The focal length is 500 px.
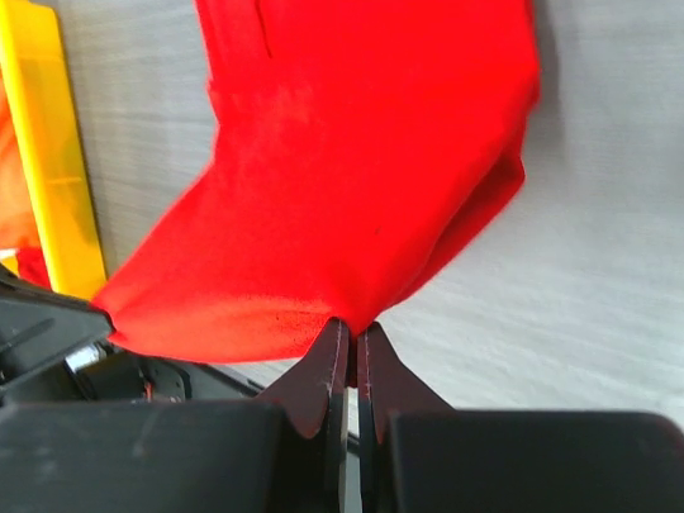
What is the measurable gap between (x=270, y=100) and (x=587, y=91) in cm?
19.9

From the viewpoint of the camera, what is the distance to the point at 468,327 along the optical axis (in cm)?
29.6

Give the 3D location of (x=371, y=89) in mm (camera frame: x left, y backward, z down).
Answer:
(-17, -282, -95)

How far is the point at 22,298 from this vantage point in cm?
31.5

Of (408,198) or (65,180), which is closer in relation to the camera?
(408,198)

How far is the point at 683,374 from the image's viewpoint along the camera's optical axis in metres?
0.225

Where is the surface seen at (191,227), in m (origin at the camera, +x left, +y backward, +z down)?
(0.101, -0.339, -0.020)

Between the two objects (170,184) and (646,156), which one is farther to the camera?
(170,184)

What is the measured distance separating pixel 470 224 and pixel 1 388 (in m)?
0.295

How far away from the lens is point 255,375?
46.5cm

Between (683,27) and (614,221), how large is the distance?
8.4cm

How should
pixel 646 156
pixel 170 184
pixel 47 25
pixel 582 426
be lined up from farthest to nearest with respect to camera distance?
pixel 47 25 > pixel 170 184 > pixel 646 156 > pixel 582 426

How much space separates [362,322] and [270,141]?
0.755 feet

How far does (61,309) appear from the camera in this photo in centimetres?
31.3

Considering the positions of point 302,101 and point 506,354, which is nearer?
point 506,354

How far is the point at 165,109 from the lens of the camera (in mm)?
440

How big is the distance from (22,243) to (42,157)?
4.53 inches

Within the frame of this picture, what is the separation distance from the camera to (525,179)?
0.244m

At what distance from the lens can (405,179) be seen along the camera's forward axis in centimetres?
25.9

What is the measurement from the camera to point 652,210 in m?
0.217

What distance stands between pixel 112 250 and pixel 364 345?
0.535 metres

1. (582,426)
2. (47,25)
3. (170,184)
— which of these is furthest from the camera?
(47,25)

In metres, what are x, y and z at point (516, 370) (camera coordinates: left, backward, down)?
(-0.101, -0.282, 0.066)
